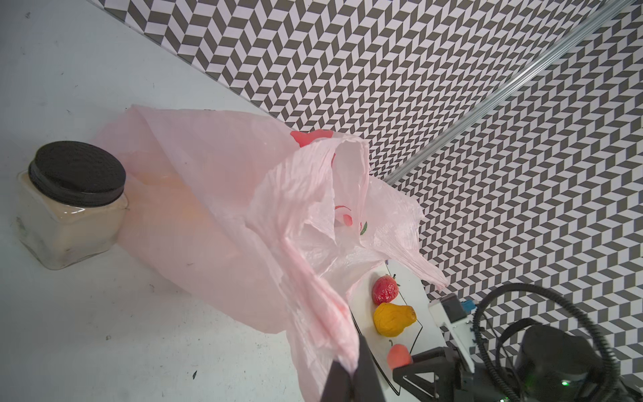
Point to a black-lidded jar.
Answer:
(73, 205)

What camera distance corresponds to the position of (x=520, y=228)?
0.67 m

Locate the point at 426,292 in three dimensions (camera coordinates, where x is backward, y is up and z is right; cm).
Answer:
(-80.6, -24.6, 29.9)

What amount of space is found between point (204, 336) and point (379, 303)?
1.159 feet

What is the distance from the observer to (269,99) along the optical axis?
1.840ft

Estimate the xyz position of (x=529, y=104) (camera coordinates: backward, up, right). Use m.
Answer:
(-0.693, 0.335, 0.574)

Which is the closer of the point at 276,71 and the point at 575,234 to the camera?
the point at 276,71

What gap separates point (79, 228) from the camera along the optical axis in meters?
0.16

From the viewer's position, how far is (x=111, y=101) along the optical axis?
11.69 inches

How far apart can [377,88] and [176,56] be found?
46.0 cm

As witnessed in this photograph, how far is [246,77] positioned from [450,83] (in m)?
0.57

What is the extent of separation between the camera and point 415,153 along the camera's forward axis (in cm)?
89.1

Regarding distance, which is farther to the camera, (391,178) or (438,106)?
(391,178)

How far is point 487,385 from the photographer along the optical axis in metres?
0.29

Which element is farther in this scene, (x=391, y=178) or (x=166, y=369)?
(x=391, y=178)

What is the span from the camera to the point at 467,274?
2.445ft

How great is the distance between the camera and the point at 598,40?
0.61m

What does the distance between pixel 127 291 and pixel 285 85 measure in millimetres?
498
